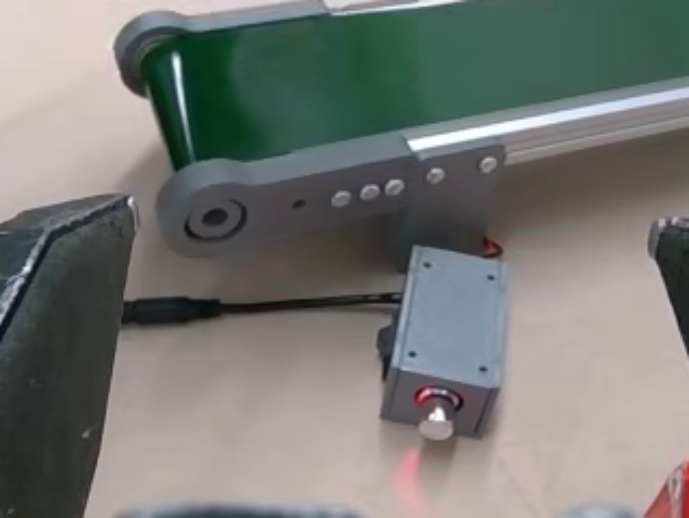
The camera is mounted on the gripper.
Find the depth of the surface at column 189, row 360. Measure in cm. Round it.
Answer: 32 cm, roughly.
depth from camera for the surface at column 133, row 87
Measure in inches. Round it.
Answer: Approximately 14 in.
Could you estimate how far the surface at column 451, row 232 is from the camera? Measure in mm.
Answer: It's about 346 mm away.
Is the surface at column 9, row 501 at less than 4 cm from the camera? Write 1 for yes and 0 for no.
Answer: 0
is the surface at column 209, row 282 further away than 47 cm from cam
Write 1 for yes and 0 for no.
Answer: 0
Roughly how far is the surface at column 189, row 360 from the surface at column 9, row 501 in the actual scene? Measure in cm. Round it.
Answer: The distance is about 26 cm.
